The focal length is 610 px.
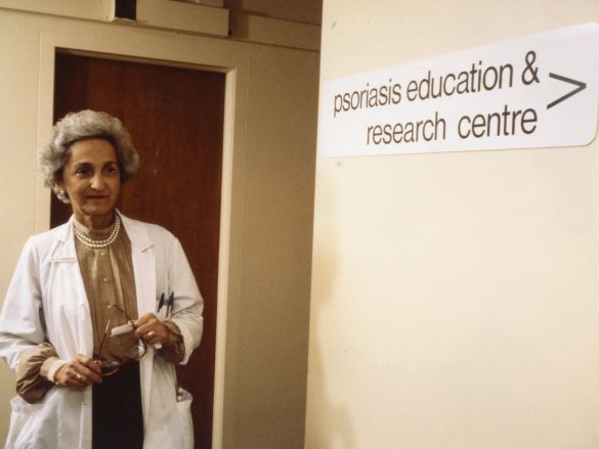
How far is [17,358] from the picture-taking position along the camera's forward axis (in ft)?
6.33

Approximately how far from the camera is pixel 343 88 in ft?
6.23

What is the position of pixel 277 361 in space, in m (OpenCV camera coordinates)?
(-0.13, 0.83, 3.70)

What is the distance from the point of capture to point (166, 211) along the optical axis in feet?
11.2

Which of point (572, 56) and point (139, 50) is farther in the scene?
point (139, 50)

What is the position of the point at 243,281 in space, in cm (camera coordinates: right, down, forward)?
(-33, 33, 355)

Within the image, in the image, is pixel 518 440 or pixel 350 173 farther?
pixel 350 173

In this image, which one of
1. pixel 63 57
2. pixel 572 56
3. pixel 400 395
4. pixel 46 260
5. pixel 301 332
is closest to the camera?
pixel 572 56

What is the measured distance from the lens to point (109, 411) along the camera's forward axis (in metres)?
2.00

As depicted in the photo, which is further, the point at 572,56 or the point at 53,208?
the point at 53,208

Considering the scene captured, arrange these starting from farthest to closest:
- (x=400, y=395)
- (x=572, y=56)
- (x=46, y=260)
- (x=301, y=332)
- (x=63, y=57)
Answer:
(x=301, y=332) > (x=63, y=57) > (x=46, y=260) > (x=400, y=395) > (x=572, y=56)

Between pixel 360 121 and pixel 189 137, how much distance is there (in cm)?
184

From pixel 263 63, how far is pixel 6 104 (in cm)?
138

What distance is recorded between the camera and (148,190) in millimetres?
3358

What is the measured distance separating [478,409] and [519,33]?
33.8 inches

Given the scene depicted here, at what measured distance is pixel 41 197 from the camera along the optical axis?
2957 millimetres

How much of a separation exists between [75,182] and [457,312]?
1.30 m

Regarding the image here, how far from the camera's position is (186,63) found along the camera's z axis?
3.33 metres

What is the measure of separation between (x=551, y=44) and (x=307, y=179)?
249cm

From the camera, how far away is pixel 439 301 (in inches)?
61.0

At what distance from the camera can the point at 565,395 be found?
124 centimetres

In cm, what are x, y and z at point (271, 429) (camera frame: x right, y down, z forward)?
(-17, 124, 371)

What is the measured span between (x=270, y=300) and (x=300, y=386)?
23.6 inches
